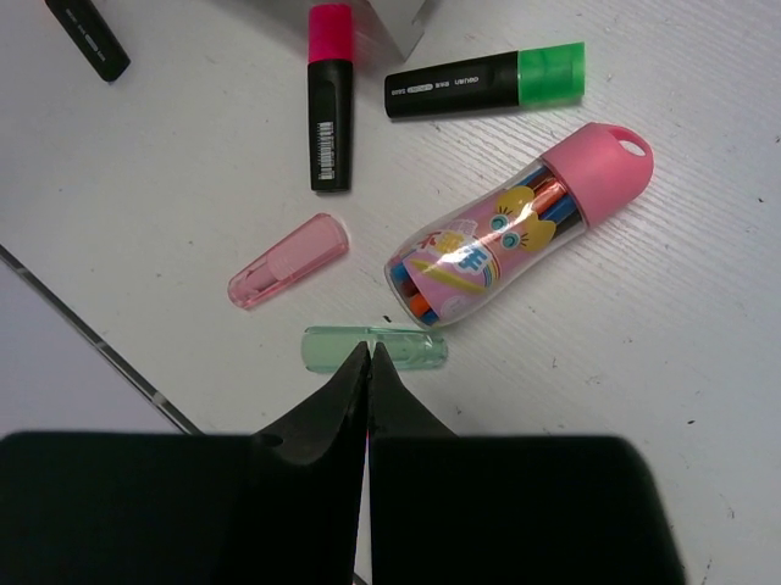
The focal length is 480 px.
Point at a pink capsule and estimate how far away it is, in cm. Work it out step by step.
Position in the image: (288, 260)
Endpoints: (274, 245), (299, 280)
Span in the image = sqrt((299 - 274)**2 + (280 - 245)**2) = 43 px
True span ~ 2.7 cm
Depth = focal length * true span / span in the image = 480 * 2.7 / 43 = 30.1 cm
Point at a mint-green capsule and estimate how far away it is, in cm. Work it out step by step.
Position in the image: (409, 350)
Endpoints: (300, 350), (447, 345)
Span in the image = sqrt((447 - 300)**2 + (350 - 345)**2) = 147 px
True span ~ 8.7 cm
Depth = focal length * true span / span in the image = 480 * 8.7 / 147 = 28.4 cm
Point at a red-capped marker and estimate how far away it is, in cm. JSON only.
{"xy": [331, 98], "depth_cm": 27.2}
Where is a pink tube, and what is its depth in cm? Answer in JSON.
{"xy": [514, 230], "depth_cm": 21.8}
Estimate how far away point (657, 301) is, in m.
0.24
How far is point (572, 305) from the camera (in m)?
0.25
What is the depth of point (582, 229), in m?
0.22
